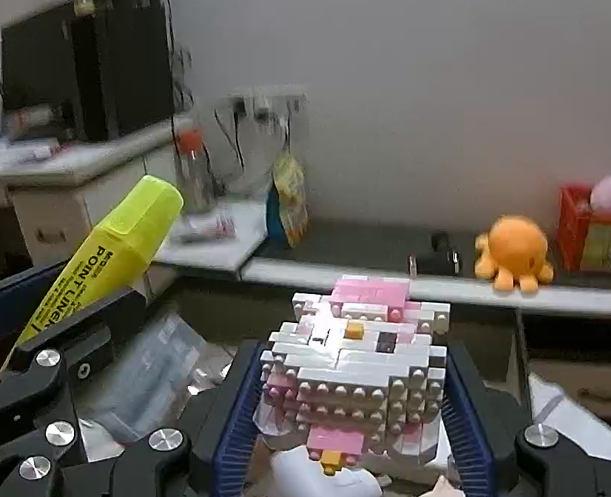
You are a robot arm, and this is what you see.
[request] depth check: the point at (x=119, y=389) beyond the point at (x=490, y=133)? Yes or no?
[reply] no
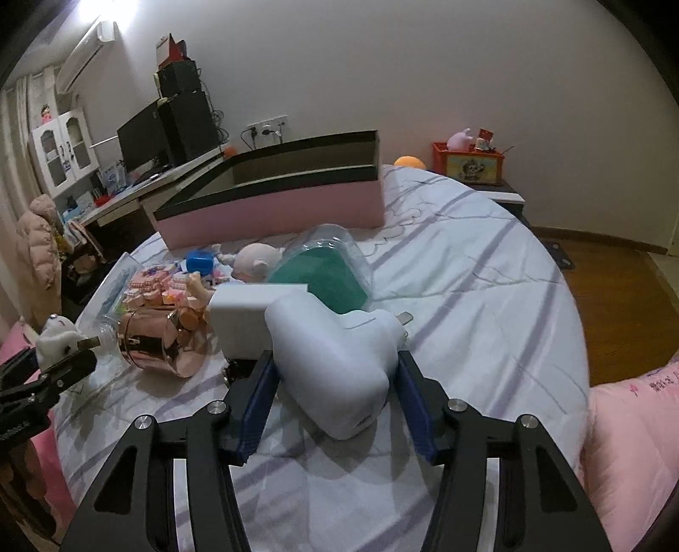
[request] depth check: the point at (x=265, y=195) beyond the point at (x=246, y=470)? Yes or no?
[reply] yes
